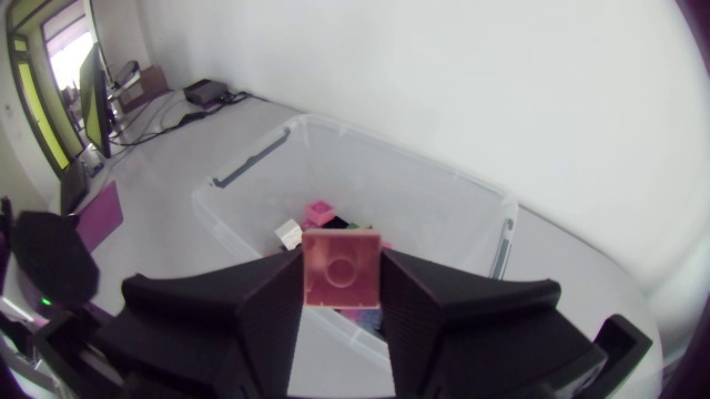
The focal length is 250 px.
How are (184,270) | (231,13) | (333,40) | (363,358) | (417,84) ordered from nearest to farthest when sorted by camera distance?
(363,358)
(184,270)
(417,84)
(333,40)
(231,13)

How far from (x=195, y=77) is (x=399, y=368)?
143.2 cm

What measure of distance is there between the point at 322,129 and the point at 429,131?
0.894ft

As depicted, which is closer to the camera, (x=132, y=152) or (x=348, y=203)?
(x=348, y=203)

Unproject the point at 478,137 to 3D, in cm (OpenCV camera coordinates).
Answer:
(24.9, -9.1, 41.9)

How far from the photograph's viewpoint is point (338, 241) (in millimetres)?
96

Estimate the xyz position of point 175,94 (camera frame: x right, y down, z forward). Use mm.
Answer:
(-835, -455, 983)

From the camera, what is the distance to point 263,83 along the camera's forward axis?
0.74 meters

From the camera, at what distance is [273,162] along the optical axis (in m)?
0.31

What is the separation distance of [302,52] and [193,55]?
0.80 meters

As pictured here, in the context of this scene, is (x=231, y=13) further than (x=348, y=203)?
Yes

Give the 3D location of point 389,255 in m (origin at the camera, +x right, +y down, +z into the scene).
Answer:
(0.016, 0.024, 0.085)

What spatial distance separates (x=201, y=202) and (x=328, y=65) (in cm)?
45.3

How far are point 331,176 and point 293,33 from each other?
0.44 metres

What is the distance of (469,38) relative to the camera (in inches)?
12.55

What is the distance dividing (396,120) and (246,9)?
0.56m

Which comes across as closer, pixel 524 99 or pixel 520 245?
pixel 524 99

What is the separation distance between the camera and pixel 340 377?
24.2 cm

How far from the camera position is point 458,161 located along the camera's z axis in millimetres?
479

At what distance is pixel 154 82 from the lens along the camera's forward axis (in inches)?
58.45

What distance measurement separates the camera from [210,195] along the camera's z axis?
0.24 metres

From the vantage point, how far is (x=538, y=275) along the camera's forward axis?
12.06 inches

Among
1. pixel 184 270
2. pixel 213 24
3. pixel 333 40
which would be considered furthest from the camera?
pixel 213 24
